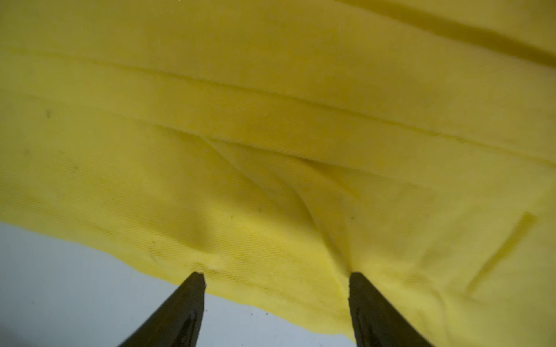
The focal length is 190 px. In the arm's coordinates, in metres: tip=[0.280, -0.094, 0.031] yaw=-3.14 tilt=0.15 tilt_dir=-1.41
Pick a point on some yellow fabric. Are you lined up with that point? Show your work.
Yellow fabric: at (276, 146)
Where the gripper would land: (277, 258)
Gap right in the image ≈ 0.000 m
Gap up in the image ≈ 0.060 m
Image right, in the arm's axes = (cos(yaw), sin(yaw)) = (cos(-3.14), sin(-3.14)) = (-1.000, -0.002)
Image up, in the arm's axes = (-sin(yaw), cos(yaw)) = (0.002, -1.000)
Move = gap right × image right + gap up × image up = 0.000 × (-1.000, -0.002) + 0.060 × (0.002, -1.000) = (0.000, -0.060) m
New position = tip + move = (0.280, -0.094) + (0.000, -0.060) = (0.280, -0.154) m
Length of the move = √(0.000² + (-0.060)²) = 0.060 m
Lined up (within 0.02 m)? 0.060 ≥ 0.02, so no
